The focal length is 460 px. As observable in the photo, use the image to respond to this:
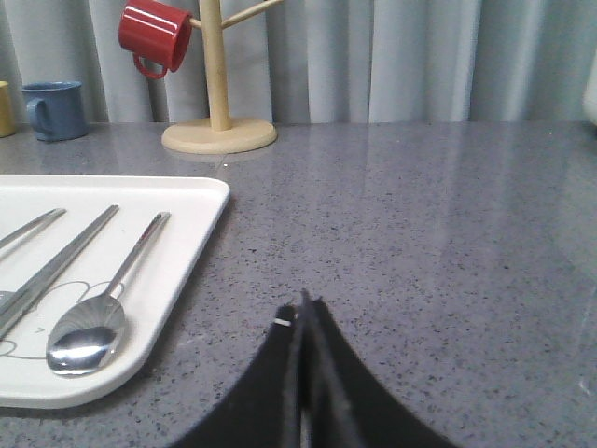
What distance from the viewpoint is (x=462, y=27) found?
63.1cm

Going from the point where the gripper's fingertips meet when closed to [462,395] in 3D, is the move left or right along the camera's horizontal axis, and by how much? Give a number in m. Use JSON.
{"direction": "right", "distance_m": 0.073}

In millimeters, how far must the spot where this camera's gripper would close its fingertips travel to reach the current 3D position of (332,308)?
158

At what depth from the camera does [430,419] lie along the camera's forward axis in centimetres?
20.1

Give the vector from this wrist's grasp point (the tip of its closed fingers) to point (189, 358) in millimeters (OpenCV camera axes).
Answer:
(-57, 43, 120)

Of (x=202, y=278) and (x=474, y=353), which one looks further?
(x=202, y=278)

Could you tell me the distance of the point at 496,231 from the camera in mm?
361

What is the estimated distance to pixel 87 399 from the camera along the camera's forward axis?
202mm

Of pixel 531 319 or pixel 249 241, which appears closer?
pixel 531 319

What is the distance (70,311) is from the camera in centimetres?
24.9

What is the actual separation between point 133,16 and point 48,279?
1.174 ft

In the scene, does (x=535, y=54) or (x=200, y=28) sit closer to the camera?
(x=200, y=28)

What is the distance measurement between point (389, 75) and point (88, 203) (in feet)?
1.452

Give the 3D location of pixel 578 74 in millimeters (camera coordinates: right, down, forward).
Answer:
(400, -196, 654)

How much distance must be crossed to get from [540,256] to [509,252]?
0.064 ft

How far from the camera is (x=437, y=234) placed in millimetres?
355

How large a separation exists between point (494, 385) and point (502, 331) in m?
0.042

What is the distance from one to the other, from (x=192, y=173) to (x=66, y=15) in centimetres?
36.3

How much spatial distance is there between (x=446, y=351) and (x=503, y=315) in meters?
0.050

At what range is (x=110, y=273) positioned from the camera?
1.015 feet

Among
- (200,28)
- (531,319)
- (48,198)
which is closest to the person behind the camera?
(531,319)

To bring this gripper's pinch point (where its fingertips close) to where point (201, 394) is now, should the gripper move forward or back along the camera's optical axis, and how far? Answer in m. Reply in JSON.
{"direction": "forward", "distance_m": 0.099}

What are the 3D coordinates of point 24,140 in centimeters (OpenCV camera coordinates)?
(-35.9, -9.6, 61.4)

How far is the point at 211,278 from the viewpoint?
0.304 meters

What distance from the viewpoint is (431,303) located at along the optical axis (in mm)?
276

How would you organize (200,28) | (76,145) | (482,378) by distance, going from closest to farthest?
(482,378) → (200,28) → (76,145)

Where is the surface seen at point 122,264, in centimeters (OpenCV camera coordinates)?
(-11.6, 3.4, 30.8)
